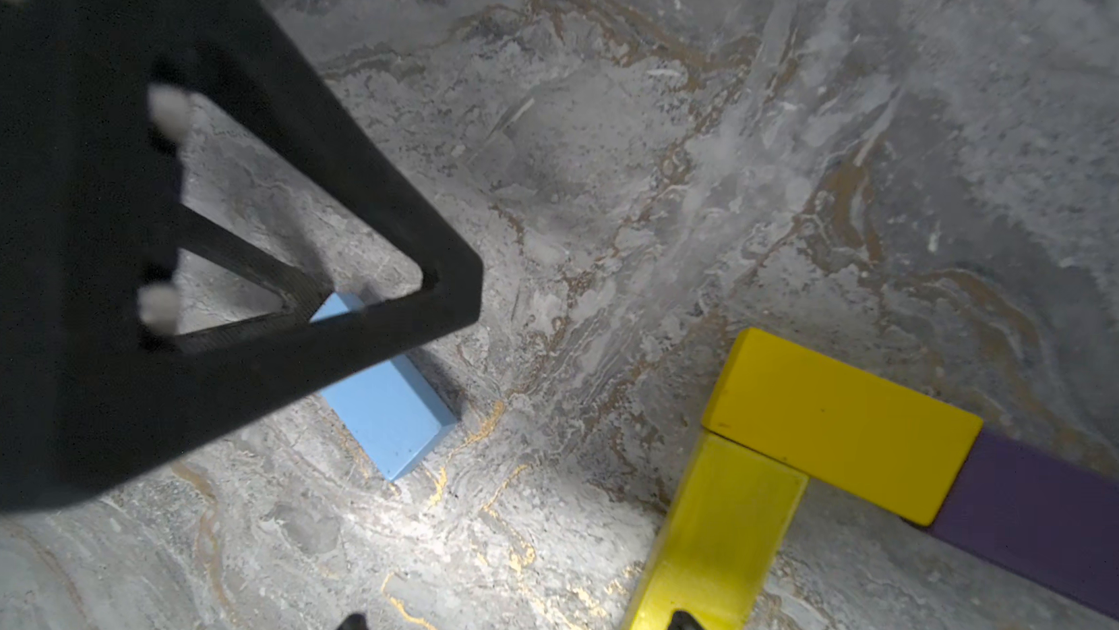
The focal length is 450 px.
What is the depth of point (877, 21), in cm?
13.8
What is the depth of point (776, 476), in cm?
13.0
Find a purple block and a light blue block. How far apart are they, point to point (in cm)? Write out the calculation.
Purple block: pixel (1033, 513), depth ~ 11.6 cm
Light blue block: pixel (390, 409), depth ~ 15.5 cm
Offset in the image plane ~ 17.8 cm
Depth offset = 15.5 - 11.6 = 3.9 cm
Straight-line distance = sqrt(offset in the image plane**2 + depth offset**2) = sqrt(17.8**2 + 3.9**2) = 18.2 cm
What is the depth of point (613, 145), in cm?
15.4
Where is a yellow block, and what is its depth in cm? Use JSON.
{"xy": [741, 494], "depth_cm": 13.2}
